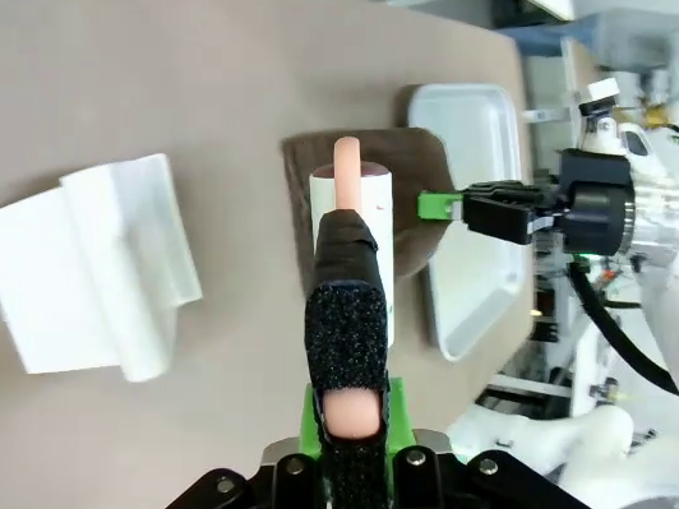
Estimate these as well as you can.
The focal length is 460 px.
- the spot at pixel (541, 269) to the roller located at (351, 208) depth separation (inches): 68
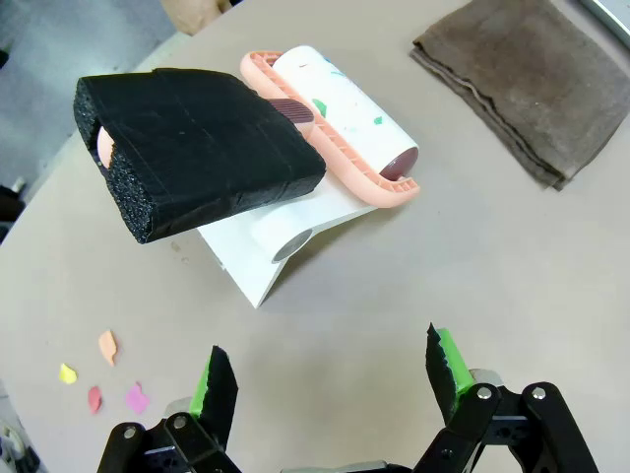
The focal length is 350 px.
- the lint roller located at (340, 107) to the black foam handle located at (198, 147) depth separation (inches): 3
